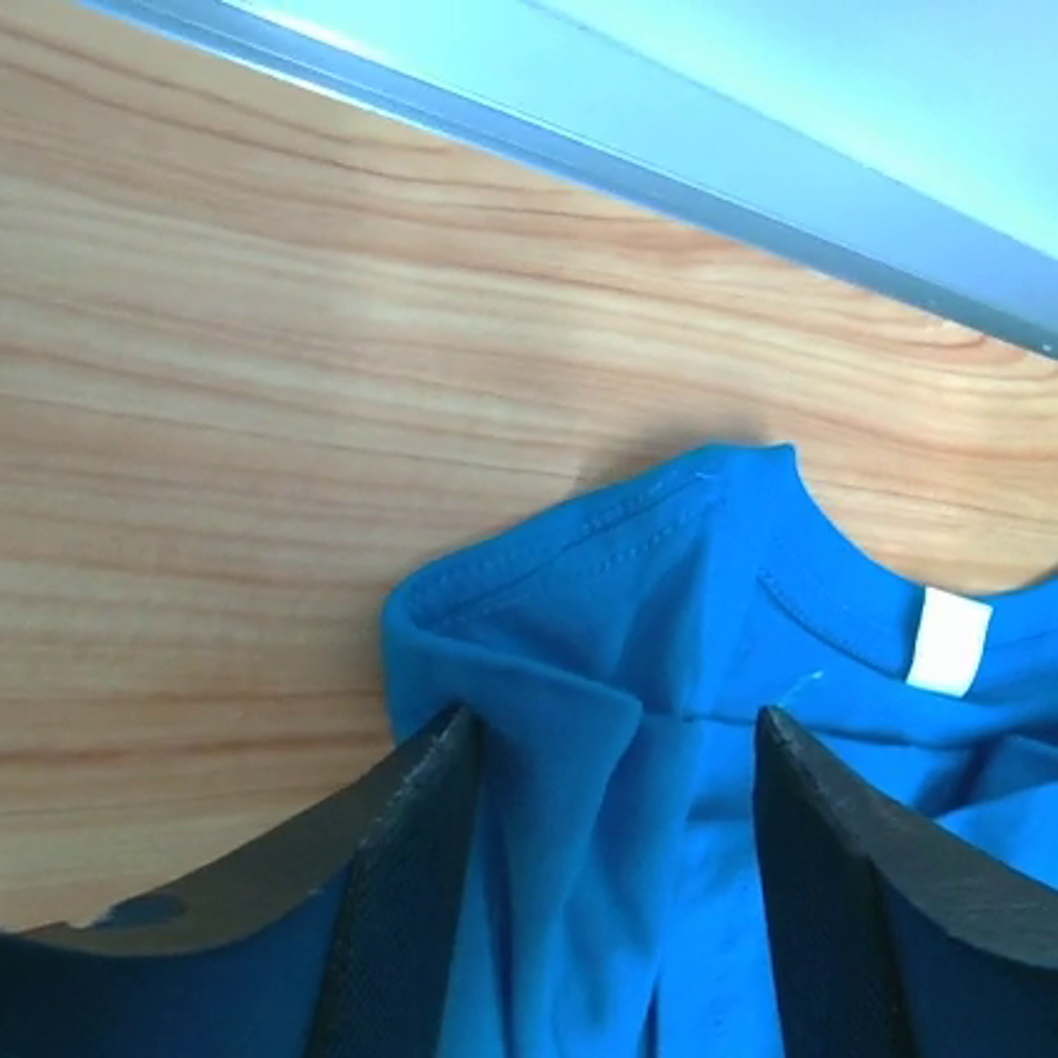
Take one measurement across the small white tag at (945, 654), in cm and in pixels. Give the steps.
True span ≈ 2.3 cm
Endpoints: (938, 691), (959, 595)
Span in pixels = √((959 - 938)² + (691 - 595)²) = 98 px
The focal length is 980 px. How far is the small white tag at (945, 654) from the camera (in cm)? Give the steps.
Depth = focal length · true span / span in pixels = 980 · 2.3 / 98 = 23.0 cm
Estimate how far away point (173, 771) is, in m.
0.131
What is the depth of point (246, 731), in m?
0.137
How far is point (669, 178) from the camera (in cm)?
18.2
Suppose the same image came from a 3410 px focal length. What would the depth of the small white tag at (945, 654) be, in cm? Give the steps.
Depth = focal length · true span / span in pixels = 3410 · 2.3 / 98 = 80.0 cm
